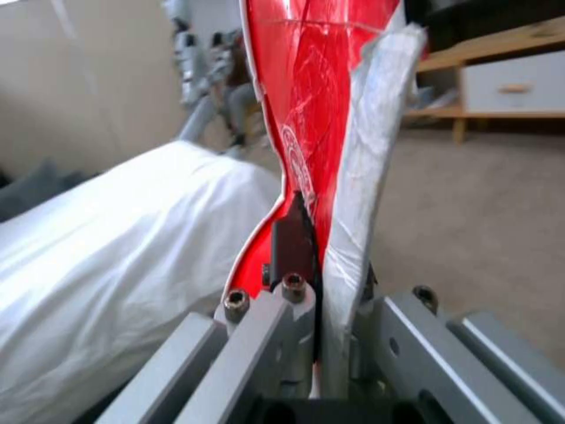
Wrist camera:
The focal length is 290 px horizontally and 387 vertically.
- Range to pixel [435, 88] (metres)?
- 1.743 m
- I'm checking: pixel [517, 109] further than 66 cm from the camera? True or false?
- True
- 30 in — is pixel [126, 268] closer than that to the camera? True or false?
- True
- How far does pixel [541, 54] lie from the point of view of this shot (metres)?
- 1.189 m
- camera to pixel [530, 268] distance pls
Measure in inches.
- 34.3 in
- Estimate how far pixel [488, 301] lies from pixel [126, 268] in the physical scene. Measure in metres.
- 0.962 m
